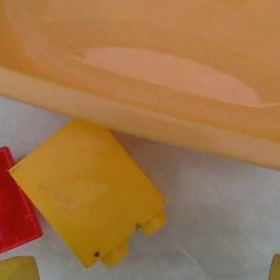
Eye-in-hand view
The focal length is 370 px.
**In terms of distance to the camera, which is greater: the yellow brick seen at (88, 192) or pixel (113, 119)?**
the yellow brick seen at (88, 192)

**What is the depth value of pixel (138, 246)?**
approx. 0.141 m

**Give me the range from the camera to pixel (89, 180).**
approx. 0.111 m

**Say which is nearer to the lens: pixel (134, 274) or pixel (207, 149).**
pixel (207, 149)

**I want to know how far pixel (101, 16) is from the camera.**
approx. 0.146 m

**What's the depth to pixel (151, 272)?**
approx. 0.140 m

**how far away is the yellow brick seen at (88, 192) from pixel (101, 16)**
approx. 0.074 m

